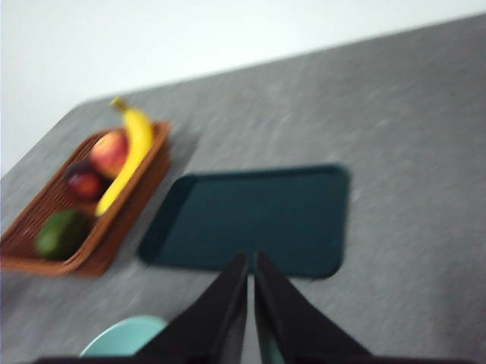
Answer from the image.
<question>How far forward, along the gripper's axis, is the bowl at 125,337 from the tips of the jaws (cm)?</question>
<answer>Around 14.9cm to go.</answer>
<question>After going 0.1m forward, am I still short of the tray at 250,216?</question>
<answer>yes</answer>
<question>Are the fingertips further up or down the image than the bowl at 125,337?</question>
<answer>The fingertips are further up in the image.</answer>
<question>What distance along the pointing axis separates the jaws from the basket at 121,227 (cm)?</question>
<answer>31.9cm in the pointing direction.</answer>
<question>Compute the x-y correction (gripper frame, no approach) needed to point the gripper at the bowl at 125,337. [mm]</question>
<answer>It's 119mm to the left and 188mm down.</answer>
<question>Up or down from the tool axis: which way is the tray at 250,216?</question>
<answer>Shift down.</answer>
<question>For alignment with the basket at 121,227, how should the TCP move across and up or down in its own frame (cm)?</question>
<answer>Go 17.8cm to the left and 16.2cm down.</answer>
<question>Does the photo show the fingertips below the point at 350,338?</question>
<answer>No.</answer>
